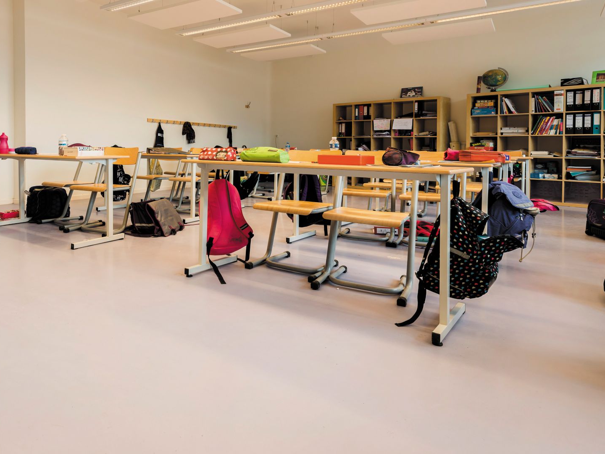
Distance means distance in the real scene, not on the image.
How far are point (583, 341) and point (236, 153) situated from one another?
2084mm

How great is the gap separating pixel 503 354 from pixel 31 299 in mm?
2221

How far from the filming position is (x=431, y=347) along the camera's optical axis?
1.81 meters

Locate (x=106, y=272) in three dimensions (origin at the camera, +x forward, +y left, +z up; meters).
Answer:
(2.85, 1.22, -0.28)

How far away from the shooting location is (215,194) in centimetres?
288

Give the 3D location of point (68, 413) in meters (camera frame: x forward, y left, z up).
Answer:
(1.33, 0.68, -0.54)

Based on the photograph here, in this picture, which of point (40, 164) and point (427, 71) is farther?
point (427, 71)

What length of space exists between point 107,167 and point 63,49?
3706 mm

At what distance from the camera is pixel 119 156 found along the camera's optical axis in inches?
157

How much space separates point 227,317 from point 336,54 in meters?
8.22

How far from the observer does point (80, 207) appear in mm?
5798

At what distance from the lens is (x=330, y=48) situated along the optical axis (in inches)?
364

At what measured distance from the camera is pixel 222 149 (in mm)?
2817

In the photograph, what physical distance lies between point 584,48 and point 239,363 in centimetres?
740

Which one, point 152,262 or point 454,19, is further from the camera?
point 454,19

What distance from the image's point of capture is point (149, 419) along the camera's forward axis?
1304 mm

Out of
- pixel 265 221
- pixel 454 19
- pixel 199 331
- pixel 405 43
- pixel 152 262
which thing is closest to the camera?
pixel 199 331

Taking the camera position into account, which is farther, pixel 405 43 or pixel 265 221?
pixel 405 43

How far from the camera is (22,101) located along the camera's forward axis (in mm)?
5964

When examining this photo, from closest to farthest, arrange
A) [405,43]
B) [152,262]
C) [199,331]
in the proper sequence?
[199,331]
[152,262]
[405,43]

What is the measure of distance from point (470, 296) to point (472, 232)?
0.28 metres

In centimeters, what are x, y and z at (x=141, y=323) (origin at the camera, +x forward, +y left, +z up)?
(203, 71, -43)

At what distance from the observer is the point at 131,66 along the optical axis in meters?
7.38
